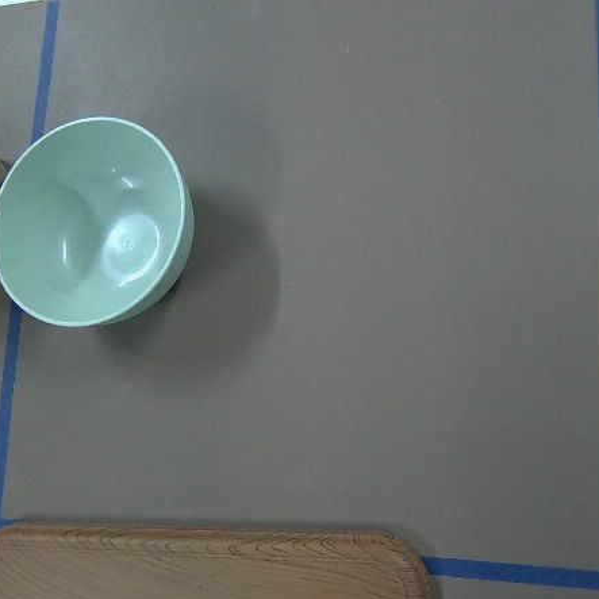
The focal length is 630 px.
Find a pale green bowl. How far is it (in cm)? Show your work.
Position in the image: (92, 218)
Edges: (91, 118), (91, 323)
Size in the image = 323 − 118 = 205 px
Real size ≈ 13.2 cm
Distance = focal length × real size / size in the image = 630 × 13.2 / 205 = 40.6 cm
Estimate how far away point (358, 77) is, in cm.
42.3
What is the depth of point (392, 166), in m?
0.407
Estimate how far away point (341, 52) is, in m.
0.429
